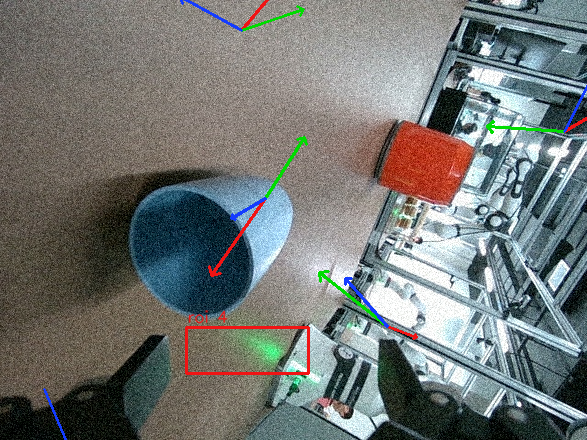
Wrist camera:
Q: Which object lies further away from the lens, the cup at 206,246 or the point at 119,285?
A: the cup at 206,246
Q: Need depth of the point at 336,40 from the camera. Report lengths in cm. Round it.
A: ~36 centimetres
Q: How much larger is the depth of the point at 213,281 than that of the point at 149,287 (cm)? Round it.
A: ~3 centimetres
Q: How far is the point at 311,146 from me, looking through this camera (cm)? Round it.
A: ~42 centimetres
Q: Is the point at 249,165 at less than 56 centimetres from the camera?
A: yes
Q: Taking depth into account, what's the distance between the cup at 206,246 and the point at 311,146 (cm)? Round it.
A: ~21 centimetres
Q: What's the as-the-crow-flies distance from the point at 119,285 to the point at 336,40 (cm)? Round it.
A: ~31 centimetres
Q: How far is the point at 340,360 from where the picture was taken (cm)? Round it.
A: ~81 centimetres
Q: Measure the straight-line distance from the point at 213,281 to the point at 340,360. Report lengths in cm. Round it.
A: ~65 centimetres
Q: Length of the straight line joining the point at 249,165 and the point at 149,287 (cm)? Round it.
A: ~13 centimetres
